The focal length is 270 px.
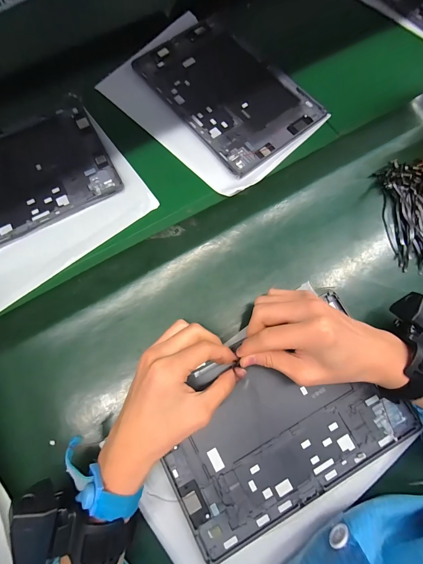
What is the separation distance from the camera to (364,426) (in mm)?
285

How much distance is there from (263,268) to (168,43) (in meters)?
0.388

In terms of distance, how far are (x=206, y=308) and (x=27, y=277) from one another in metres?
0.226

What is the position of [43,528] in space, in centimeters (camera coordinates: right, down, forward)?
(-13.0, 18.9, 20.8)

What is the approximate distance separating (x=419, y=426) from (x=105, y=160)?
19.18 inches

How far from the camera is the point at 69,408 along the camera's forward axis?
0.297 m

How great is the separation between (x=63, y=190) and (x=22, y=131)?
115 mm

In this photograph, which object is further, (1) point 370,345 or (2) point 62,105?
(2) point 62,105

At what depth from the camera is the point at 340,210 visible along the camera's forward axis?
0.347 meters

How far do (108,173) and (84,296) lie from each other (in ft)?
0.558

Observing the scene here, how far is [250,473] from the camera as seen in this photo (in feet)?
0.908

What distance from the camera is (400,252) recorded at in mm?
333

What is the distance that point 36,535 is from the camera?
0.206 meters

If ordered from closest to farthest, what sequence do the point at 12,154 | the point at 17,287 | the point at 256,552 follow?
the point at 256,552, the point at 17,287, the point at 12,154

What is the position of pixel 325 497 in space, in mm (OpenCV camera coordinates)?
(115, 215, 270)

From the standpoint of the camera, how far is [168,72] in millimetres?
405

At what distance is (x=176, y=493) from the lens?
268 mm

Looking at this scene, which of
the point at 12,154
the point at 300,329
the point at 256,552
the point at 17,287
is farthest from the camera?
the point at 12,154

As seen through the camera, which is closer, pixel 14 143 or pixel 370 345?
pixel 370 345

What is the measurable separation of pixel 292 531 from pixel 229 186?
38.5 cm

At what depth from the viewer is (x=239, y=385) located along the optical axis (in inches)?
11.82

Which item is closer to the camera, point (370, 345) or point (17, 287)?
point (370, 345)

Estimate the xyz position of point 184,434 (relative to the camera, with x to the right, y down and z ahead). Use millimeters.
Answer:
(-23, 132, 234)
